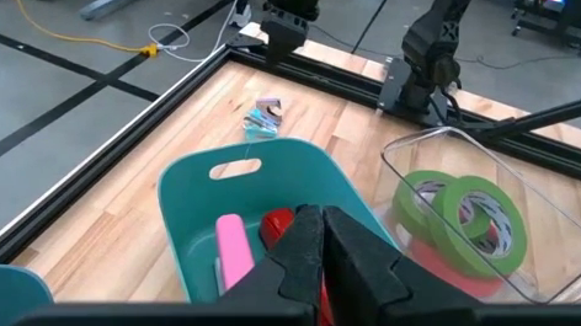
Should the operator aim the camera further left or right to frame the green tape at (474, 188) in the middle?
right

Someone sharing the camera's viewpoint is told to glance toward the green tape. With 12 o'clock straight ahead, should they glance nearer 9 o'clock or 3 o'clock?
3 o'clock

